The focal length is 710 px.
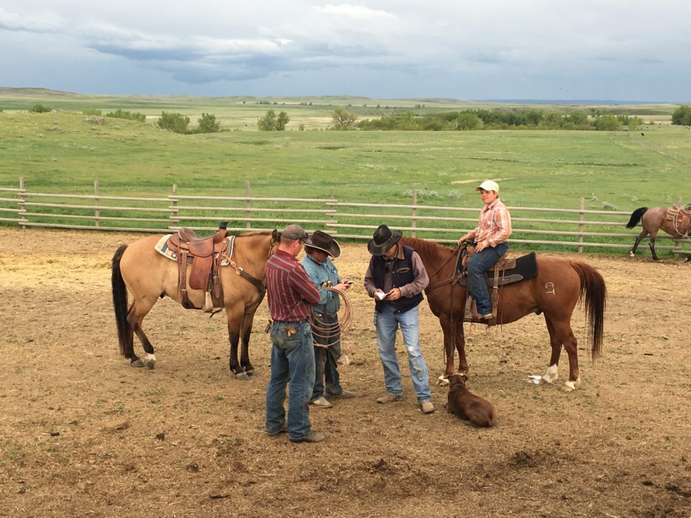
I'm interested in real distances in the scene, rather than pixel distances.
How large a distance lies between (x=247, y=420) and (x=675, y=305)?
8422 millimetres

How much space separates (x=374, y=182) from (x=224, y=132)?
133 feet

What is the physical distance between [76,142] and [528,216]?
99.0 feet

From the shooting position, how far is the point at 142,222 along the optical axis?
21.2m

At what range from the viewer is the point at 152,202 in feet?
82.1

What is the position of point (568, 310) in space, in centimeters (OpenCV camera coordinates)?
(255, 59, 806)

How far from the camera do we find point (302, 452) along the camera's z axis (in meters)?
6.30

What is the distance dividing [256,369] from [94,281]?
616cm

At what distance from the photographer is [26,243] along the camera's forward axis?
1772cm

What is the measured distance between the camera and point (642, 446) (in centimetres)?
646

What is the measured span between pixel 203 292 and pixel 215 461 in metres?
2.78

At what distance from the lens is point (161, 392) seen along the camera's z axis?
779 centimetres

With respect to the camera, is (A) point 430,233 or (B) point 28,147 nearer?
(A) point 430,233

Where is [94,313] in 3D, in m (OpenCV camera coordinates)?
(-3.98, 0.87, 11.17)

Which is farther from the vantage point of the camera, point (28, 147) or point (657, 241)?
point (28, 147)

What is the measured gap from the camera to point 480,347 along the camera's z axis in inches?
382

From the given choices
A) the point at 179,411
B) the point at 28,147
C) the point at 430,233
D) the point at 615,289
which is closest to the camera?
the point at 179,411

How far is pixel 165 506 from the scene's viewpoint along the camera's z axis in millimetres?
5293

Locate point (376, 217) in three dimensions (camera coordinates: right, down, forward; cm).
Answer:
(81, -110, 1864)

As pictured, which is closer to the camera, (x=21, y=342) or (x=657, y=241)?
(x=21, y=342)

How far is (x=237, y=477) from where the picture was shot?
5.78m

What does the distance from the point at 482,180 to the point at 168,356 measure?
28758 millimetres

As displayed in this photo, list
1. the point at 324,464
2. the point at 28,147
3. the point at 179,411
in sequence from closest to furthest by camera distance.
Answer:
1. the point at 324,464
2. the point at 179,411
3. the point at 28,147
